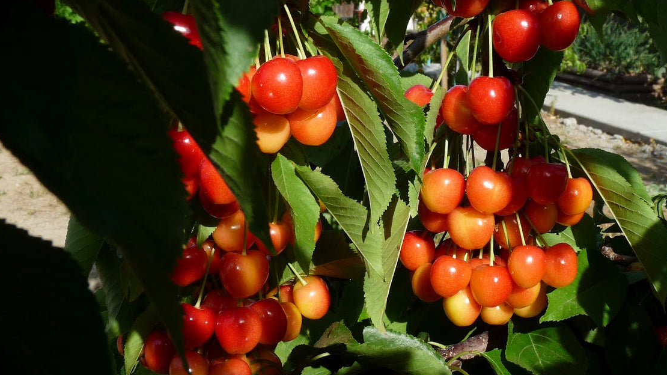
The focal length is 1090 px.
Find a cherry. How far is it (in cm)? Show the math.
Pixel: (278, 85)
Edge pixels: (276, 113), (280, 56)
Apparent span = sqrt((280 - 276)^2 + (113 - 56)^2) = 57 px
Real span: about 2.1 cm
Depth = focal length * real span / apparent span = 1090 * 2.1 / 57 = 40.2 cm
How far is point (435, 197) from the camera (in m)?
0.499
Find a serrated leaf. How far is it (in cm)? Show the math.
Pixel: (631, 213)
Edge pixels: (592, 148), (664, 300)
Apparent span = sqrt((664 - 592)^2 + (300 - 148)^2) = 168 px
Real span: about 8.1 cm
Depth = focal length * real span / apparent span = 1090 * 8.1 / 168 = 52.6 cm
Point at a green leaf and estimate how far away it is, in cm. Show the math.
Pixel: (381, 86)
Edge pixels: (327, 18), (423, 157)
Apparent span = sqrt((423 - 327)^2 + (157 - 18)^2) = 169 px
Real span: about 6.7 cm
Depth = focal length * real span / apparent span = 1090 * 6.7 / 169 = 43.2 cm
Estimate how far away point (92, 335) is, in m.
0.271
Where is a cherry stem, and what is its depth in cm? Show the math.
Pixel: (295, 32)
Edge pixels: (284, 3), (304, 57)
Apparent span = sqrt((304 - 284)^2 + (57 - 3)^2) = 58 px
Real span: about 2.3 cm
Depth = focal length * real span / apparent span = 1090 * 2.3 / 58 = 43.2 cm
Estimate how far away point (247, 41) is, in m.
0.278
